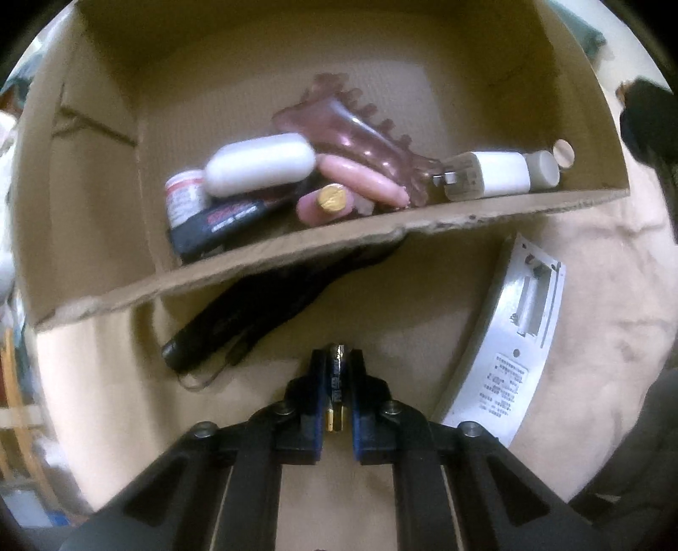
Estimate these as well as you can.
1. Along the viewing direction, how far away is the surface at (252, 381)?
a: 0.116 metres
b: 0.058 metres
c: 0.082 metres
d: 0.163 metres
a: 0.116 metres
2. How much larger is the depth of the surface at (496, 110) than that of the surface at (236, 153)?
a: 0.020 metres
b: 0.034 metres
b: 0.034 metres
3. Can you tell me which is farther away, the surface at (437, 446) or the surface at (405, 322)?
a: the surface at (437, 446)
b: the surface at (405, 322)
b: the surface at (405, 322)
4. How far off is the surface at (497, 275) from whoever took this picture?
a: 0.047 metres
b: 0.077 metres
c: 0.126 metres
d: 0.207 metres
c: 0.126 metres
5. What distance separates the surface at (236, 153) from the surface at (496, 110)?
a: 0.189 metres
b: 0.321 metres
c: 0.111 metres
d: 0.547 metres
a: 0.189 metres
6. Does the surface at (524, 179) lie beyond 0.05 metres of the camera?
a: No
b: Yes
b: Yes
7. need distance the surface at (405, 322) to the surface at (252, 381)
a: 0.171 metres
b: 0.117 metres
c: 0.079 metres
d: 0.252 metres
c: 0.079 metres
